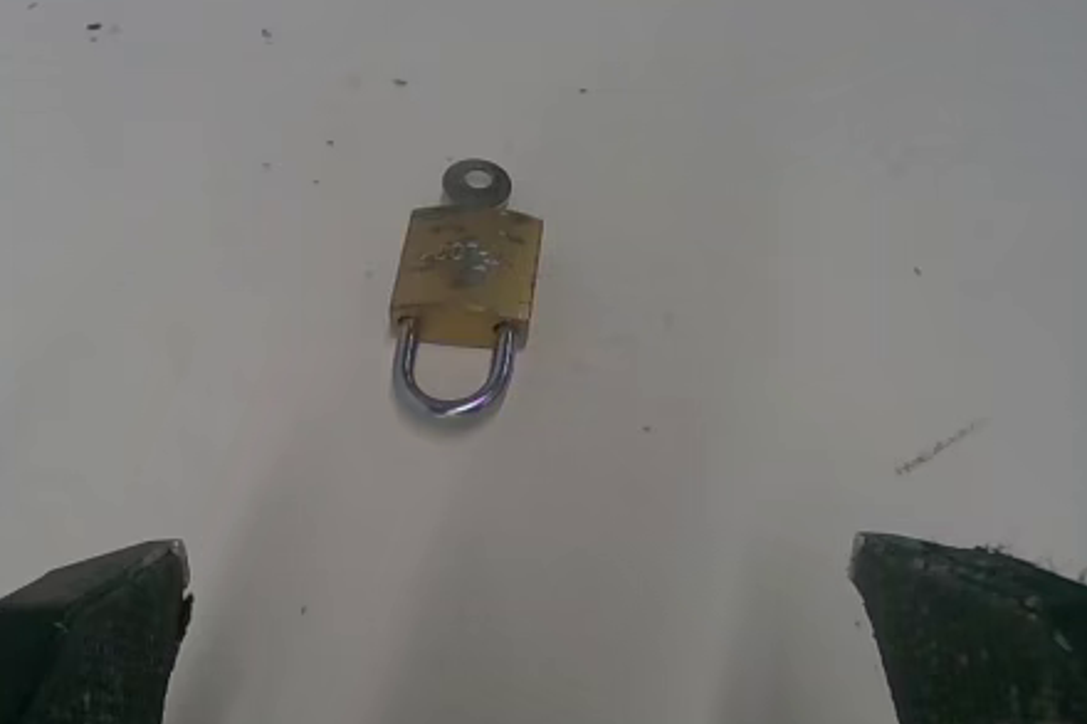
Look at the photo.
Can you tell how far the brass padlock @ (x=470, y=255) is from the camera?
Approx. 16.7 centimeters.
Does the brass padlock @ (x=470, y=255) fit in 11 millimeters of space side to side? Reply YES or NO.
NO.
